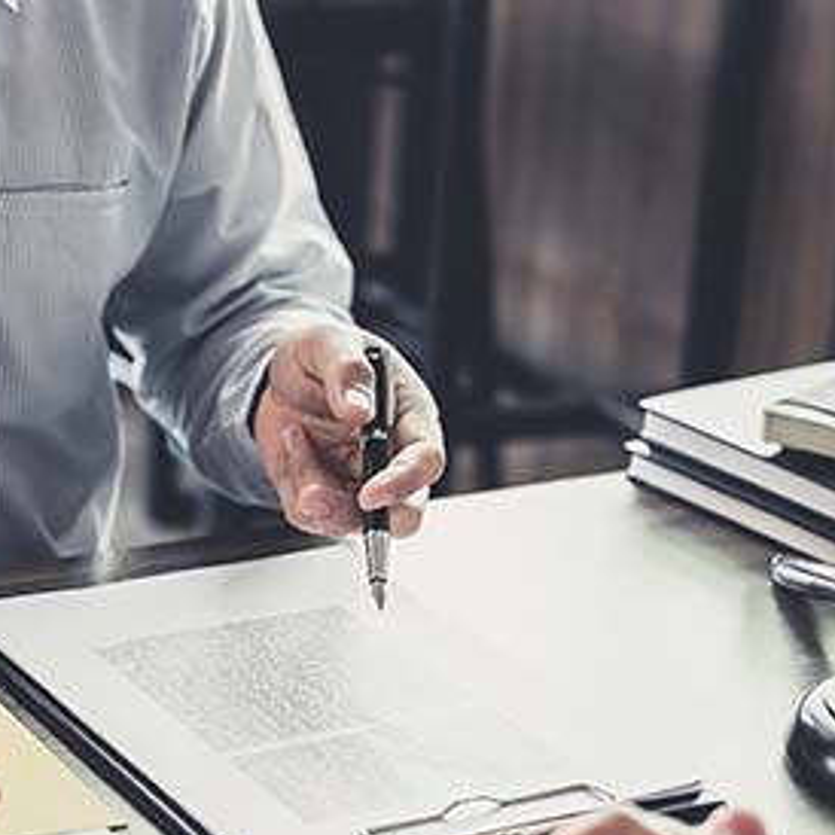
The black ballpoint pen at x=376, y=467 is at a depth of 1.8 metres.
In camera coordinates, the document on clipboard has a depth of 1.7 metres.
Pixel x=111, y=19 is at a depth of 2.0 metres.
Seen from the camera, pixel x=489, y=812 lies at a depth of 1.6 metres.
The camera sees pixel x=635, y=626 at a depth of 1.8 metres.
